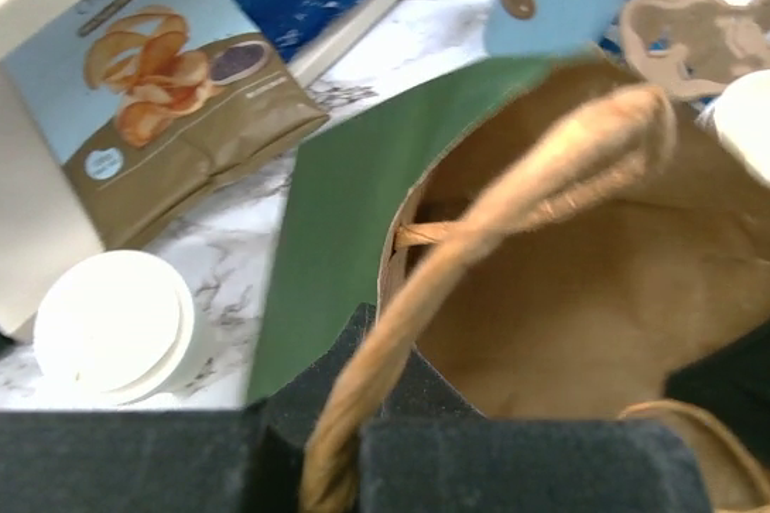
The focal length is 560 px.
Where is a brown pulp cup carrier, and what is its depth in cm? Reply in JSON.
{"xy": [693, 43], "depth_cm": 48.0}
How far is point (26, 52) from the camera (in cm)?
44.3
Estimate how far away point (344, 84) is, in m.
0.500
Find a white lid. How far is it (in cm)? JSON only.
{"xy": [109, 318], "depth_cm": 30.9}
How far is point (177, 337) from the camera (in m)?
0.309
